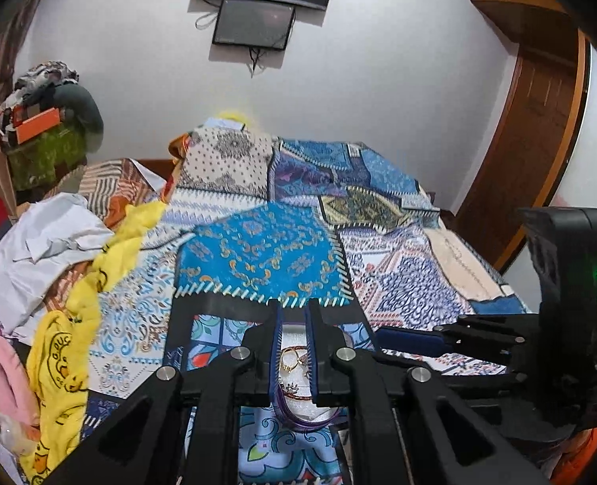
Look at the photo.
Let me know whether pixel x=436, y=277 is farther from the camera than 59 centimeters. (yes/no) no
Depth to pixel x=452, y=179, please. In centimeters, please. 184.3 centimeters
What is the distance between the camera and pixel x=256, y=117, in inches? 51.1 inches
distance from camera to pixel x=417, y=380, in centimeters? 6.1 centimeters
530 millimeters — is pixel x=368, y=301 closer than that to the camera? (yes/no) yes
